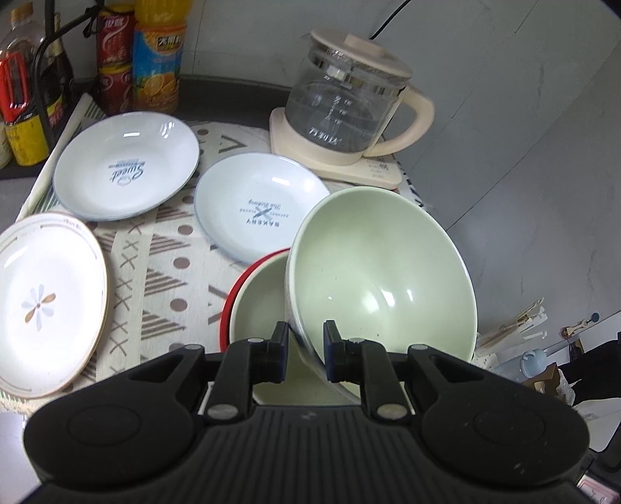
**is the surface at [420, 283] closer than 10 centimetres to the camera
True or false?**
False.

**what depth is the surface at [377, 207] at**
Roughly 21.0 centimetres.

**please estimate depth for the surface at [183, 78]**
Roughly 39.1 centimetres.

**The surface at [299, 150] to the surface at [85, 328], how far?**
Roughly 35.1 centimetres.

**The surface at [299, 150] vs the surface at [366, 321], which is nearer the lens?**
The surface at [366, 321].

**depth from camera for the surface at [85, 328]**
Roughly 20.7 centimetres.

**How far does the surface at [467, 236] lie from the point of view of this shot?**
Roughly 96.3 centimetres.

**Between the surface at [420, 283] and the surface at [183, 78], how far is it?**
Roughly 47.5 centimetres.

